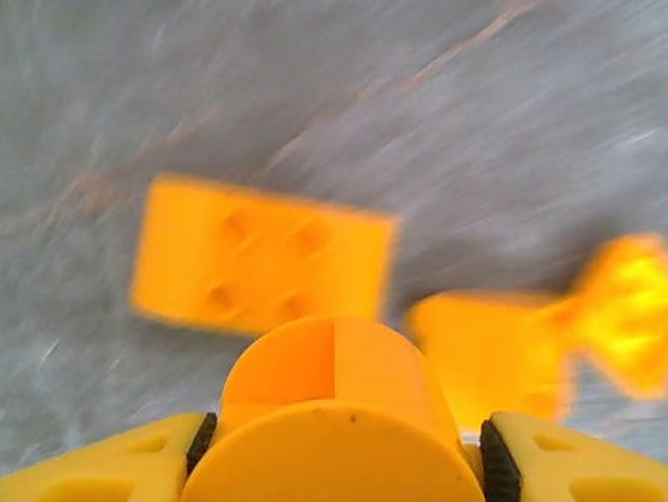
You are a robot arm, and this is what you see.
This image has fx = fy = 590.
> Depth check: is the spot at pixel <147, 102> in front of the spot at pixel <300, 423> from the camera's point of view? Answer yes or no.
No.
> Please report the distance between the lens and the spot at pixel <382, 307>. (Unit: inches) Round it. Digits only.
6
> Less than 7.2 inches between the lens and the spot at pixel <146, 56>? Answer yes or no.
Yes.
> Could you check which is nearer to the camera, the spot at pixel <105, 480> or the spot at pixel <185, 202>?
spot at pixel <105, 480>
